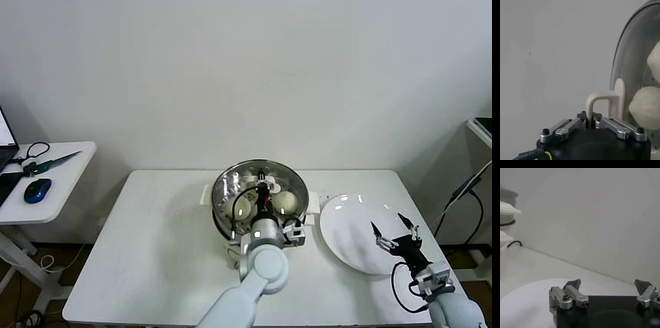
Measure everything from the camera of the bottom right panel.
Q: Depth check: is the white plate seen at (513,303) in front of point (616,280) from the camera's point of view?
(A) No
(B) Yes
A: B
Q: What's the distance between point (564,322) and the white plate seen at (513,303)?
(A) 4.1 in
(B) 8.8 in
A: B
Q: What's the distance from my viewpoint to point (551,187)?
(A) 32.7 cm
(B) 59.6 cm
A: B
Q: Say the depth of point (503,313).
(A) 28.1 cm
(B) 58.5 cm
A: A
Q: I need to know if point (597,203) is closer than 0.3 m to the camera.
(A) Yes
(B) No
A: B
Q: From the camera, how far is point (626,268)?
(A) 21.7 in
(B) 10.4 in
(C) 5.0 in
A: A
